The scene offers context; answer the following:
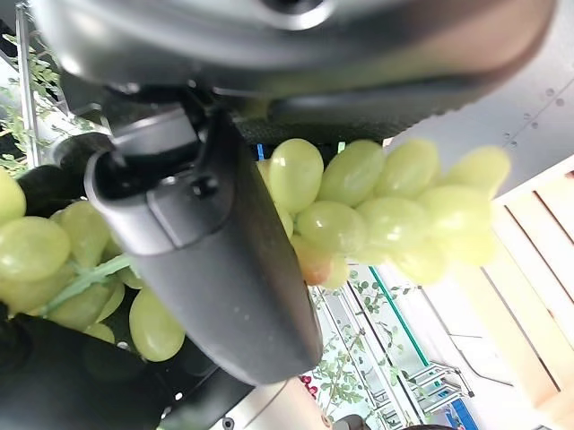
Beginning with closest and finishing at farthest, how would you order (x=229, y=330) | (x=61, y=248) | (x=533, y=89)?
(x=229, y=330), (x=61, y=248), (x=533, y=89)

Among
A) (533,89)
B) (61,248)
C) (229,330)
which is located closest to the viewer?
(229,330)

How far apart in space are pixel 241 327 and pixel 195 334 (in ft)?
0.045

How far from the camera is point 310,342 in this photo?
99 mm

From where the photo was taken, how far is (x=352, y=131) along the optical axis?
9.9 centimetres

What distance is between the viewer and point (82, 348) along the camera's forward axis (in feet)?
0.338

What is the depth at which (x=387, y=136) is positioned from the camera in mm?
107

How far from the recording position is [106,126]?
0.060 m

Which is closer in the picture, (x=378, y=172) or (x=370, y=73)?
(x=370, y=73)

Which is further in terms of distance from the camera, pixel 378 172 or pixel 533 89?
pixel 533 89

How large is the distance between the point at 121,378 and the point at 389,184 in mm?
137

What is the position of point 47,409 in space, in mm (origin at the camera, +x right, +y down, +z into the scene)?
(-80, 63, 89)

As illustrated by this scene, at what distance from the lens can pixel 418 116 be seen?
6.7 cm

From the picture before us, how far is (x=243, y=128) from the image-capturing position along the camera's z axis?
3.37 inches

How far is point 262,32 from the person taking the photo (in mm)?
46

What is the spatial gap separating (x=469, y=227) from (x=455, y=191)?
0.016 meters

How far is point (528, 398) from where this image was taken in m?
0.467

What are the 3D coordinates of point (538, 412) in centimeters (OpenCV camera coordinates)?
(43.8, 32.6, 45.0)

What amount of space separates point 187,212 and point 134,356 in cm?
9.9

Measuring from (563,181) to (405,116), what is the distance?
50.3 cm

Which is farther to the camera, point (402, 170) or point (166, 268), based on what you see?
point (402, 170)

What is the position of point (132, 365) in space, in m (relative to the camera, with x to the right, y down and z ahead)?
(-0.066, 0.062, 0.117)

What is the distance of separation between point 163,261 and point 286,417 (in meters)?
0.148
